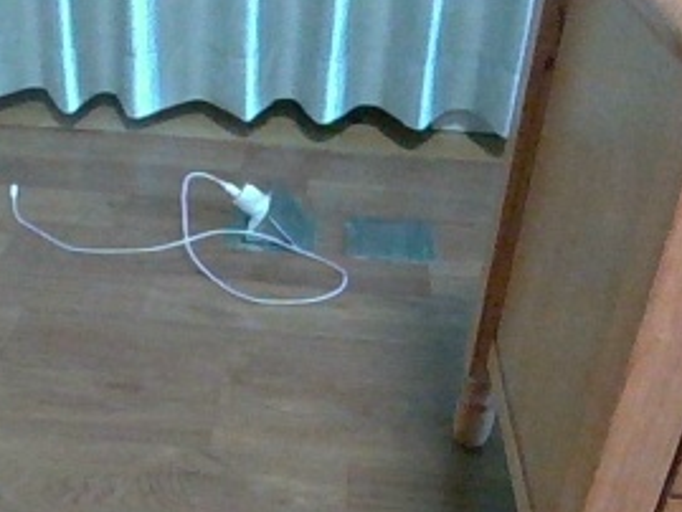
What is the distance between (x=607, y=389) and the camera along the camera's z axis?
53.1cm

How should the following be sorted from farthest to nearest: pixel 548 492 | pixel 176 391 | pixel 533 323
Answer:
pixel 176 391 → pixel 533 323 → pixel 548 492

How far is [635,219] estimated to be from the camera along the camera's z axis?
20.65 inches

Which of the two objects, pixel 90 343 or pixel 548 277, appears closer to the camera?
pixel 548 277

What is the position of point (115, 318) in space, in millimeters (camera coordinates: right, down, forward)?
(-261, 72, 1149)

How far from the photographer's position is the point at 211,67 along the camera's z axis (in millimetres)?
1635

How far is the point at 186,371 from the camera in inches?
42.26

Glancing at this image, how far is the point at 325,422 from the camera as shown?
1.024 meters

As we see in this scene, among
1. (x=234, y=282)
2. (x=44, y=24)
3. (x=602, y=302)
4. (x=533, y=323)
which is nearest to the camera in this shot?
(x=602, y=302)

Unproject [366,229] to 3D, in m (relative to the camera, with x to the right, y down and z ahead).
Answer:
(0.032, -0.034, 1.410)

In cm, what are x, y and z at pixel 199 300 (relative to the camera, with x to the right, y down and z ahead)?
(-17.1, 5.4, 120.3)

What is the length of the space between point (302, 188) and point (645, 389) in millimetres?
1032

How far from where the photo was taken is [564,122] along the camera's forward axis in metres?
0.720

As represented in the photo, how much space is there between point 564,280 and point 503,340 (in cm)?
23.5

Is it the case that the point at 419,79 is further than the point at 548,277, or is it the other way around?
the point at 419,79

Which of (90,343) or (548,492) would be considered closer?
(548,492)

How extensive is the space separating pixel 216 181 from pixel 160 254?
0.765 feet

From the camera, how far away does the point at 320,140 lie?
1.679 metres

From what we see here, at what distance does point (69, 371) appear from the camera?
1049mm

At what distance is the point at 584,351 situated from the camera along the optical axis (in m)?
0.602

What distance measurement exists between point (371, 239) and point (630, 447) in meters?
0.876

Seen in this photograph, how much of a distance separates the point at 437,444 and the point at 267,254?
413 millimetres

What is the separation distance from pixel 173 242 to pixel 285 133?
424mm
